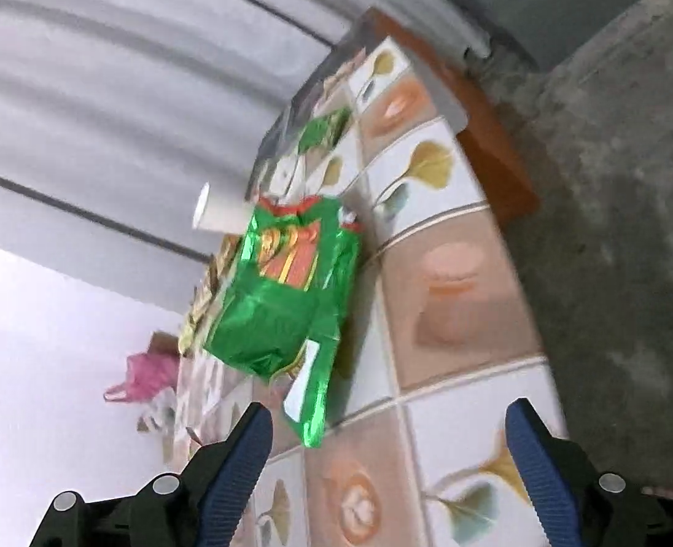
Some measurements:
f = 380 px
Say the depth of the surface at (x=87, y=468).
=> 49.3 inches
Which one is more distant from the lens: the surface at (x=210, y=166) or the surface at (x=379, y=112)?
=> the surface at (x=210, y=166)
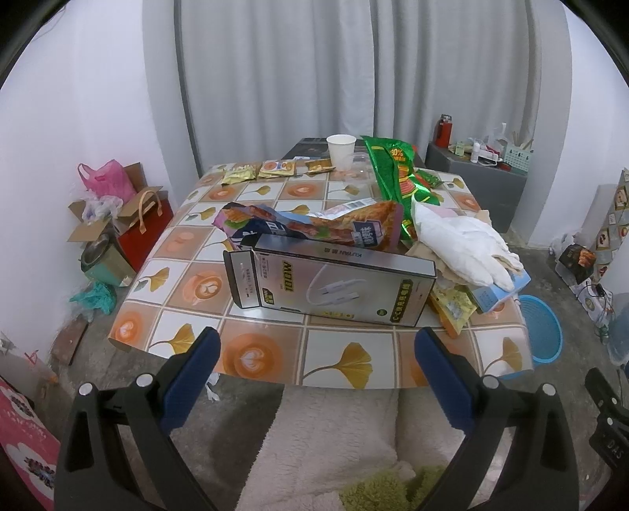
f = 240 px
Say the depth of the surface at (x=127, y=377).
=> 22.1 inches
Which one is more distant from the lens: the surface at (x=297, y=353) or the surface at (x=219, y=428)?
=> the surface at (x=219, y=428)
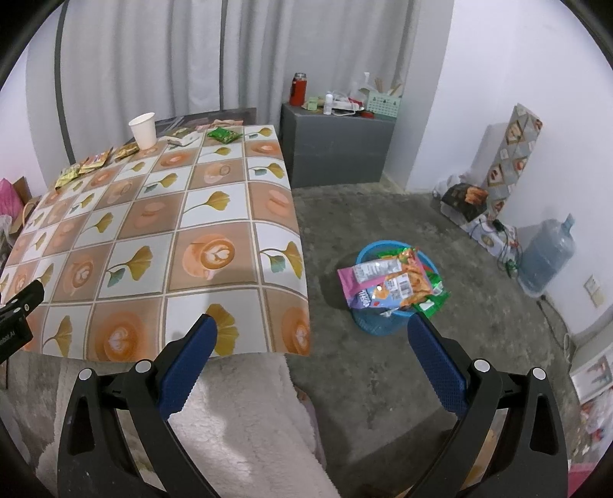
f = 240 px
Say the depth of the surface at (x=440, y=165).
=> 50.1 inches
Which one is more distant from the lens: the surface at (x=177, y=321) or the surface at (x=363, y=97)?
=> the surface at (x=363, y=97)
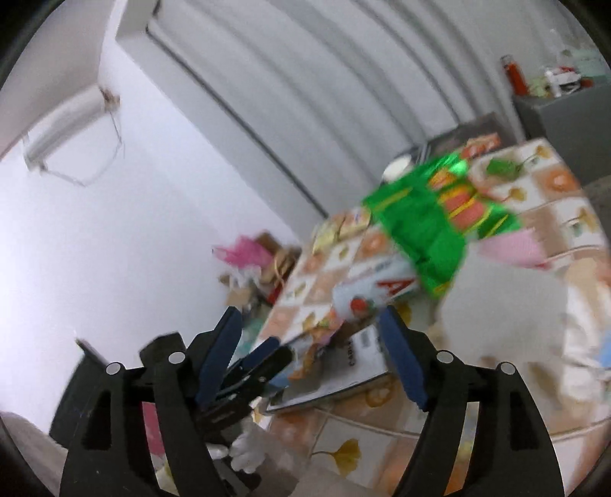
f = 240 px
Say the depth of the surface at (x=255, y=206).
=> 52.6 inches
